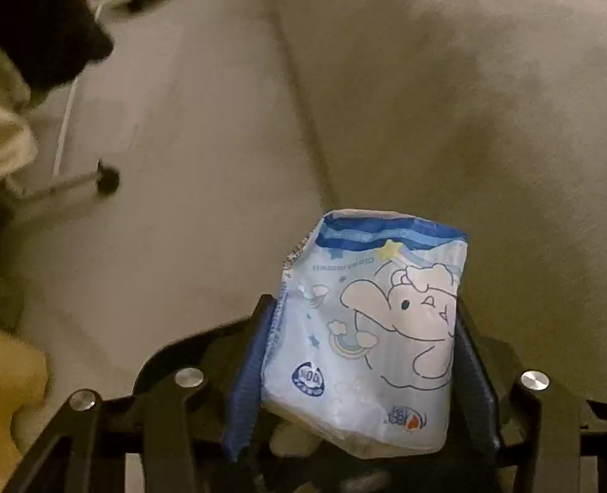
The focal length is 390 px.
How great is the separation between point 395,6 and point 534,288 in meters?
0.21

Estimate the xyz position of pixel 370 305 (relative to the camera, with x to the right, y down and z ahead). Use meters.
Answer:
(0.019, 0.017, 0.108)

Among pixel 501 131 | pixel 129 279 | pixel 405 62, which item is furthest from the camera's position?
pixel 129 279

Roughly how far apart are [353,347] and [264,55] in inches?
30.79

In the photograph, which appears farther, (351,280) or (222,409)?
(351,280)

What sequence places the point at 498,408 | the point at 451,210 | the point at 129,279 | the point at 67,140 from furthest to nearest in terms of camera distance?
1. the point at 67,140
2. the point at 129,279
3. the point at 451,210
4. the point at 498,408

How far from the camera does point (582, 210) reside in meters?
0.12

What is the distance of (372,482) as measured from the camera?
0.39 metres

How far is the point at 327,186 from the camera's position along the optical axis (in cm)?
60.3

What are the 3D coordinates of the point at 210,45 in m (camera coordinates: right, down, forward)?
(-0.228, -0.452, 0.781)

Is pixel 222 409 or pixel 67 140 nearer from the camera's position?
pixel 222 409

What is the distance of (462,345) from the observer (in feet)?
0.30

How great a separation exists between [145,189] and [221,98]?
23.4 cm

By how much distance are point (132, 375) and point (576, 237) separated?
1.845ft

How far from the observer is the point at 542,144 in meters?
0.14

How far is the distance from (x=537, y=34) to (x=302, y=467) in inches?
18.92

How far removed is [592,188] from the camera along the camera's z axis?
0.397 feet

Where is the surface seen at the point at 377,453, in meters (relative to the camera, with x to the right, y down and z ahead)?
(0.018, 0.055, 0.090)

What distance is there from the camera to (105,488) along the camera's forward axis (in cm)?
5.6

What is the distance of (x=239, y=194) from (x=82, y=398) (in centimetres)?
55.4

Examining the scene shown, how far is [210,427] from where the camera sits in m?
0.07

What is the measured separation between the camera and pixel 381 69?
0.26m

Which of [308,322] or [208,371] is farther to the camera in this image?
[308,322]
